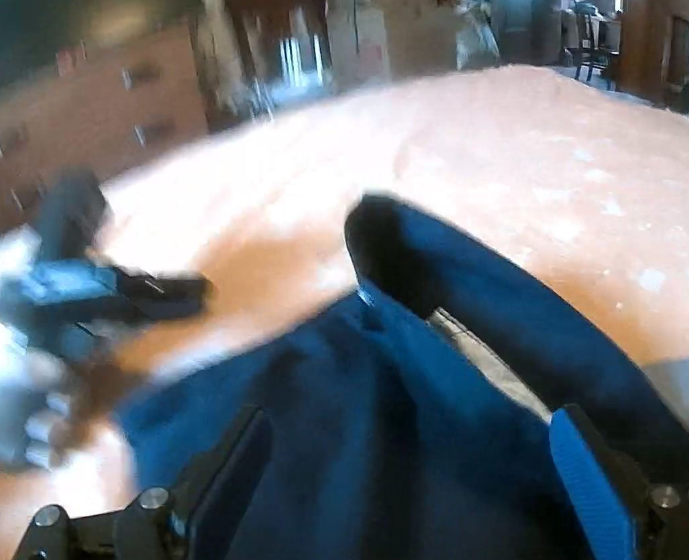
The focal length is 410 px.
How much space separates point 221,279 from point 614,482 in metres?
0.401

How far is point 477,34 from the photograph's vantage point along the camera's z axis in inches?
67.93

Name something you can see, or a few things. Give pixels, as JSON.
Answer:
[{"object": "wooden dresser", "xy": [78, 111]}]

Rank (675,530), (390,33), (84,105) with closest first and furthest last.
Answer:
1. (675,530)
2. (84,105)
3. (390,33)

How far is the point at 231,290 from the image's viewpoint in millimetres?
402

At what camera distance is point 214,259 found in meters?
0.449

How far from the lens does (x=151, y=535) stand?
0.219ft

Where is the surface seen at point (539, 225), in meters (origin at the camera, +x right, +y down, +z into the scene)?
(0.208, -0.063, 0.408)

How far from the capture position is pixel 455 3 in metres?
1.593

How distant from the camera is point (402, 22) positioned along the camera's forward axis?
1.469 meters

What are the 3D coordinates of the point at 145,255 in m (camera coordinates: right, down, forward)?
(-0.258, -0.036, 0.486)

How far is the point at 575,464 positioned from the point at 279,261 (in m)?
0.372

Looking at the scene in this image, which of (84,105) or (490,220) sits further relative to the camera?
(84,105)

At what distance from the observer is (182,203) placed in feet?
1.923

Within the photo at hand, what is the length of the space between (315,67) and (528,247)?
4.999ft

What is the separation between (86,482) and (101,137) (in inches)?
44.66

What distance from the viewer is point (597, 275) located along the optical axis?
0.331m

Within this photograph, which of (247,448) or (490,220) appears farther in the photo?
(490,220)
